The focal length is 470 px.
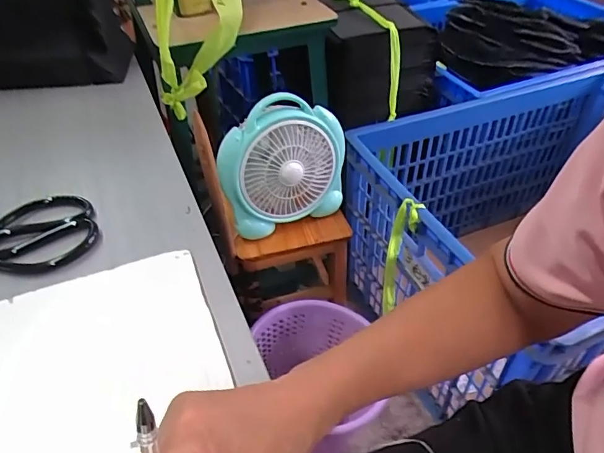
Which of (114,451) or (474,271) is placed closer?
(114,451)

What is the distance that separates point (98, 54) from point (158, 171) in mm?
270

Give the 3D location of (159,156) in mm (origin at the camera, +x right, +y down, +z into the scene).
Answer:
(-170, -83, 564)

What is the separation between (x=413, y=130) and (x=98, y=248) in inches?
32.25

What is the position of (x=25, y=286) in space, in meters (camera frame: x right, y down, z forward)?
(-0.242, 0.052, 0.414)

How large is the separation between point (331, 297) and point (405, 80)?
572 millimetres

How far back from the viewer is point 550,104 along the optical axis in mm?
1240

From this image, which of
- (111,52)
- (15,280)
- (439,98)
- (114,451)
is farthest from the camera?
(439,98)

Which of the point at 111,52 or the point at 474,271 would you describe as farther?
the point at 111,52

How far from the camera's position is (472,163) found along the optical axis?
49.49 inches

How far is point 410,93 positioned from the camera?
3.973 feet

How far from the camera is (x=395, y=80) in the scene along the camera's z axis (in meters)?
1.171

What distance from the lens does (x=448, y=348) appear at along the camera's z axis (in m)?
0.342

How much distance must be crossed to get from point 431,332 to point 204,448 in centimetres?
17.3

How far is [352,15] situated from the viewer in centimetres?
111.6

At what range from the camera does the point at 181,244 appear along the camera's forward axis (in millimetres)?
451

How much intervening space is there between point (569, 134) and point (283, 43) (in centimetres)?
96.8

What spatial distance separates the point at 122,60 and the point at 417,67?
730mm

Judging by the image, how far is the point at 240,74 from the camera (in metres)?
1.494

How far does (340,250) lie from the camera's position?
0.940 meters

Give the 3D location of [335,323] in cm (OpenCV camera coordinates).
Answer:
(6.8, 20.1, 97.5)

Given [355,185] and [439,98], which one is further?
[439,98]

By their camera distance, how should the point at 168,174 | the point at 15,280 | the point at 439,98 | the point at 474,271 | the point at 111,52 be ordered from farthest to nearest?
1. the point at 439,98
2. the point at 111,52
3. the point at 168,174
4. the point at 15,280
5. the point at 474,271
